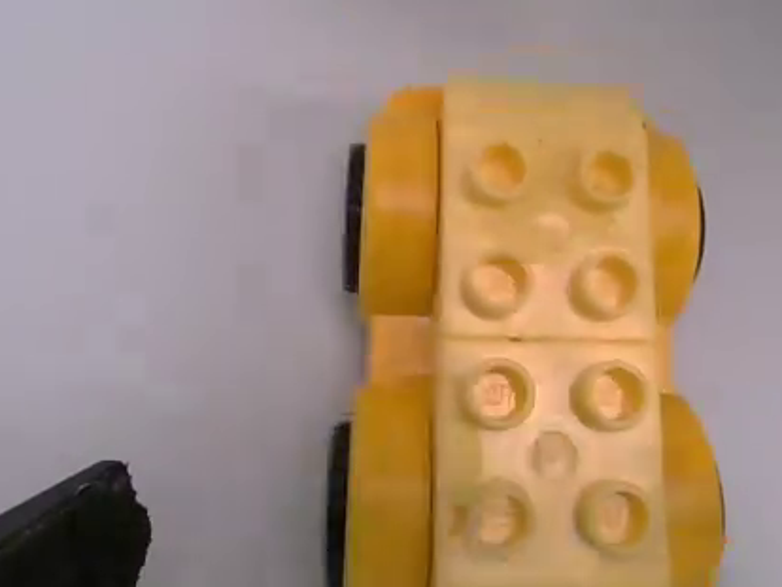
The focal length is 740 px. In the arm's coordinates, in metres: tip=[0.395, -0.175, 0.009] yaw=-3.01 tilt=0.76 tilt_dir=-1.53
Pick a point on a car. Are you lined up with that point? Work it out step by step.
Car: at (550, 402)
Spot straight below the gripper: (497, 508)
Error right in the picture ≈ 0.007 m
Error up in the picture ≈ 0.014 m
Picture right, in the arm's axes = (cos(yaw), sin(yaw)) = (cos(-3.01), sin(-3.01)) = (-0.991, -0.131)
Picture up, in the arm's axes = (-sin(yaw), cos(yaw)) = (0.131, -0.991)
Move = error right · picture right + error up · picture up = 0.007 · (-0.991, -0.131) + 0.014 · (0.131, -0.991) = (-0.005, -0.015) m
Target = tip + move = (0.395, -0.175) + (-0.005, -0.015) = (0.390, -0.190) m
Distance to move = √((-0.005)² + (-0.015)²) = 0.016 m
Lined up (within 0.02 m)? 0.016 < 0.02, so yes
